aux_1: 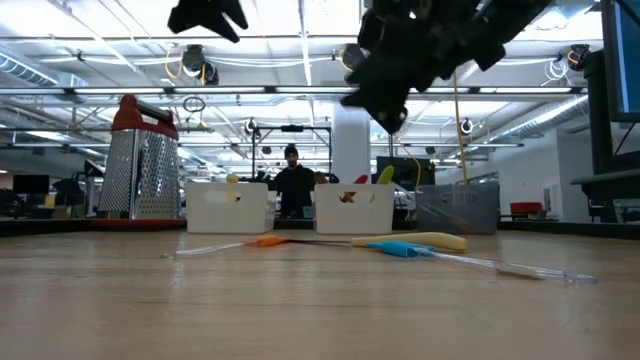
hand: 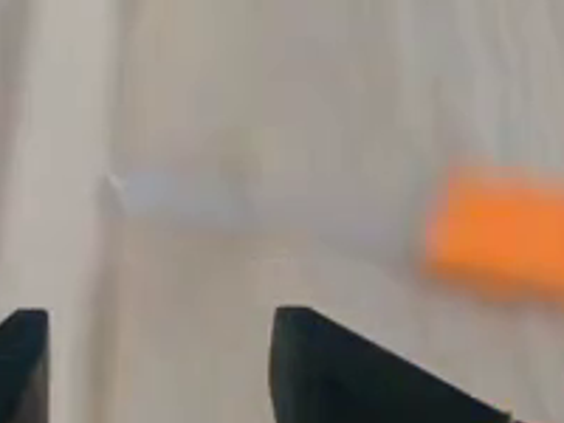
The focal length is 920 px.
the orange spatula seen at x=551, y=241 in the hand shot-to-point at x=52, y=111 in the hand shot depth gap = 86 millimeters.
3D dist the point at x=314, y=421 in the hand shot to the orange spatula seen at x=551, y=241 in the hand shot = 179 millimeters.
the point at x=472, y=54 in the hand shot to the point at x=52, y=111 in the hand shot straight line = 152 millimeters.
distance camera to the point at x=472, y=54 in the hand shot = 307 millimeters.
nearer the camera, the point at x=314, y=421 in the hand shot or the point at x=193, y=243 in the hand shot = The point at x=314, y=421 in the hand shot.
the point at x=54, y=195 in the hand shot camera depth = 323 millimeters.
